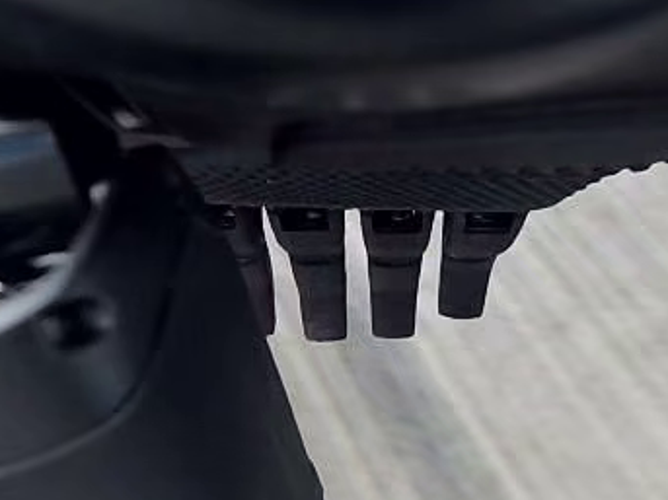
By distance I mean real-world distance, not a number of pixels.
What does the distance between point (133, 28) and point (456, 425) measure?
0.65 meters

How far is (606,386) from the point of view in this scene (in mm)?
571

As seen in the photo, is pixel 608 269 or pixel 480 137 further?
pixel 608 269

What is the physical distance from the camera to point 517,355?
62.3cm

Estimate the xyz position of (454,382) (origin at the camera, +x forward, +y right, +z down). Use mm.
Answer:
(653, 138, 152)

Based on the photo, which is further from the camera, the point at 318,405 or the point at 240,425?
the point at 318,405

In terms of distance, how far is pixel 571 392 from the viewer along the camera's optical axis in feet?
1.92

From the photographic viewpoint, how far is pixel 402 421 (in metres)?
0.68

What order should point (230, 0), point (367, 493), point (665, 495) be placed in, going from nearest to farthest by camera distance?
1. point (230, 0)
2. point (665, 495)
3. point (367, 493)

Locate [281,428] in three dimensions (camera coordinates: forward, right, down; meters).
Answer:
(0.076, -0.007, 0.023)

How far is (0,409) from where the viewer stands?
5.2 cm

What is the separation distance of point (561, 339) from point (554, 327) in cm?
1.5

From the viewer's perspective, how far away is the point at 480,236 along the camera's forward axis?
0.13 m

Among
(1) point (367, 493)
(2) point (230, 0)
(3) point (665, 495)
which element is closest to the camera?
(2) point (230, 0)

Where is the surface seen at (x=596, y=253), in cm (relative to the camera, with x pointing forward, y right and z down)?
(60.3, 28.0, 0.4)

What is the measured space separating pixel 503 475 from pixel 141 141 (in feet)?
2.06

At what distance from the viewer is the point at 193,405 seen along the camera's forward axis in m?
0.06

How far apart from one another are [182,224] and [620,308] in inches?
23.81

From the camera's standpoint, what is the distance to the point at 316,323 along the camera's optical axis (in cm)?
16.8

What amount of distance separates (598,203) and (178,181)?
24.68 inches

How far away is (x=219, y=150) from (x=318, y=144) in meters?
0.01

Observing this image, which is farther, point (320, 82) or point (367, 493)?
point (367, 493)

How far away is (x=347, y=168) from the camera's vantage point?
0.252ft
